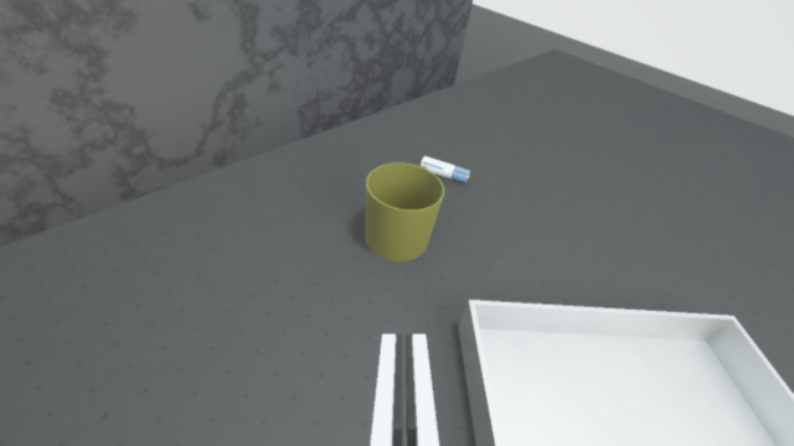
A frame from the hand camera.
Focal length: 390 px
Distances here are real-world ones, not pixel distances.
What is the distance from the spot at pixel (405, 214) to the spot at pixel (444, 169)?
18.1 cm
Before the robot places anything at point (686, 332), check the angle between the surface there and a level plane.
90 deg
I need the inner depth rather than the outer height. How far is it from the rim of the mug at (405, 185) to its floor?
6.8 cm
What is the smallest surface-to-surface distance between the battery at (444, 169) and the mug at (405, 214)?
7.0 cm
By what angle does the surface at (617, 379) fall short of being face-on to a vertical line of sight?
0 deg
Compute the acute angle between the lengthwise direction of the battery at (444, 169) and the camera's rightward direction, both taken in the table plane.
21 deg
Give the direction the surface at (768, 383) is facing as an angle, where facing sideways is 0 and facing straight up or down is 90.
0 deg
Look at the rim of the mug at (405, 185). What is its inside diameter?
7.5 cm
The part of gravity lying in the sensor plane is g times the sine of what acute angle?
48 deg
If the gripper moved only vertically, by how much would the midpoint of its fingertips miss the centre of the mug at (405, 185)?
24.6 cm
